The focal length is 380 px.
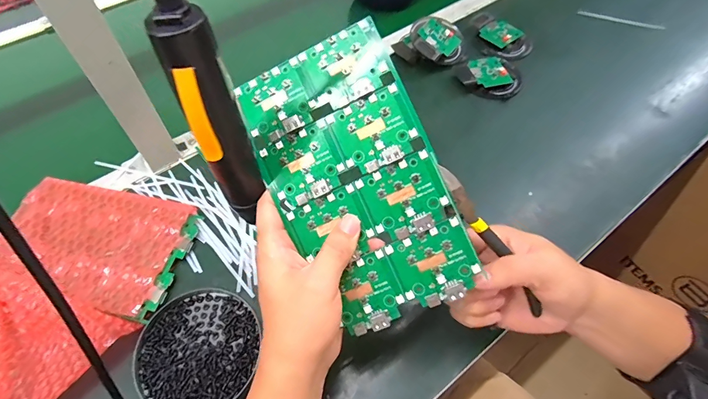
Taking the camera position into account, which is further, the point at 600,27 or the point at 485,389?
the point at 600,27

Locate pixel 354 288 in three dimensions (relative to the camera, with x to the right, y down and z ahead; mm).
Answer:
(0, 68, 286)

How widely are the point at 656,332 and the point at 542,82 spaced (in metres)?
0.58

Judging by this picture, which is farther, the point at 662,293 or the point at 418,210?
the point at 662,293

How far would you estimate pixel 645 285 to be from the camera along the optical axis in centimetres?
86.4

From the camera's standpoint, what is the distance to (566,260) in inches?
12.03

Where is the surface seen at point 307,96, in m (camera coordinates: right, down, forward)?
(-0.037, -0.080, 0.293)

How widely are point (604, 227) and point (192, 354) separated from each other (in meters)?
0.47

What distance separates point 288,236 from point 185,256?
18.0cm

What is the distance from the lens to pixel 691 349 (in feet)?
1.04

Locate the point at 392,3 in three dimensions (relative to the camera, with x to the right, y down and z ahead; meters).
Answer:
(0.068, -0.357, 0.696)

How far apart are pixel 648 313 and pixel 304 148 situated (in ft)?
1.03

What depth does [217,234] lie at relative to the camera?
0.42m

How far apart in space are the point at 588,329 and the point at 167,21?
0.38 meters

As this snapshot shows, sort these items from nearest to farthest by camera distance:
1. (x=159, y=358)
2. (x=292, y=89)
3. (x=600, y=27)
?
(x=292, y=89) < (x=159, y=358) < (x=600, y=27)

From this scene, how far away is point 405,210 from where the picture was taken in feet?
0.93

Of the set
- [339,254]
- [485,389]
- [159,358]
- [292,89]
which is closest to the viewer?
[339,254]

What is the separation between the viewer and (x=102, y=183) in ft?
1.51

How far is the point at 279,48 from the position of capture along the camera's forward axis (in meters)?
0.68

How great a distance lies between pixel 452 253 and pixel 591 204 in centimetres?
30.2

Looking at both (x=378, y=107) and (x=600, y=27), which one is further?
(x=600, y=27)

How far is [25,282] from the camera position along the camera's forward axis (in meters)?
0.34

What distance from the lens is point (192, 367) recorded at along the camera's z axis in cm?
33.0
